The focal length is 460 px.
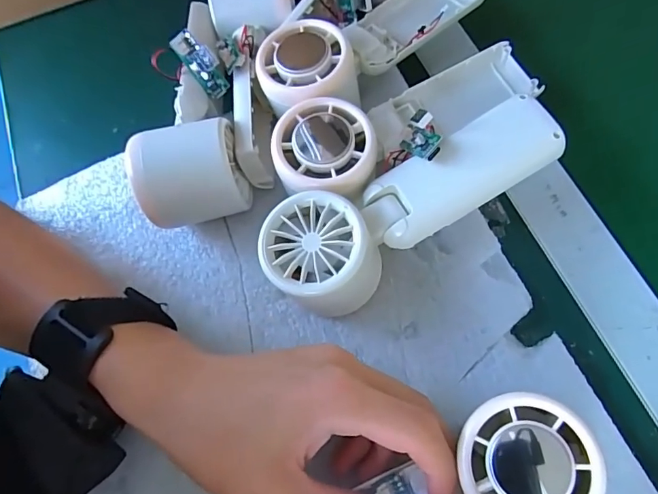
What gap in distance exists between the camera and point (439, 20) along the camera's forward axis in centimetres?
30.1

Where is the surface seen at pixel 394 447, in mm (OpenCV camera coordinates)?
(27, 81, 183)

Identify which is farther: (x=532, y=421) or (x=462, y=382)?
(x=462, y=382)

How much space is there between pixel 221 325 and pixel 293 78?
146mm

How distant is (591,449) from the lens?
171mm

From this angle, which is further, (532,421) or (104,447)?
(104,447)

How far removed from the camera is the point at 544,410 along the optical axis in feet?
0.591

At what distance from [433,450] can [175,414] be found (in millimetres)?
107

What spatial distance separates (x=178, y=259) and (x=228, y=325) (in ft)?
0.184

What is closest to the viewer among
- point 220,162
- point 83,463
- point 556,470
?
point 556,470

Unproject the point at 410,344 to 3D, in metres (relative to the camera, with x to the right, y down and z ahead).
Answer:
(0.046, 0.054, 0.254)

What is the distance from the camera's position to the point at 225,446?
0.187 m

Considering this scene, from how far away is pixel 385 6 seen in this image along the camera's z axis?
0.317 meters

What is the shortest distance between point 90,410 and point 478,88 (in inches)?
11.27

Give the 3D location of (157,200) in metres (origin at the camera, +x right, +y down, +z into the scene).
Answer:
(-0.096, -0.026, 0.272)

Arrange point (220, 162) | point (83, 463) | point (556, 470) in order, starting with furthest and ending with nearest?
point (220, 162) > point (83, 463) > point (556, 470)

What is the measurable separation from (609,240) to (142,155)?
27.7 centimetres

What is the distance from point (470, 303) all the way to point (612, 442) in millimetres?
97

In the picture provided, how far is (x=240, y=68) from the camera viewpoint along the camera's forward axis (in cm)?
28.9

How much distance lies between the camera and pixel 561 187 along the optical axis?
0.287 metres

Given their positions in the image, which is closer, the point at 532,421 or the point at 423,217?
the point at 532,421

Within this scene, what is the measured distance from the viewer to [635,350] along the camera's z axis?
0.242 metres

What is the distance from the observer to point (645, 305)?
0.249 metres
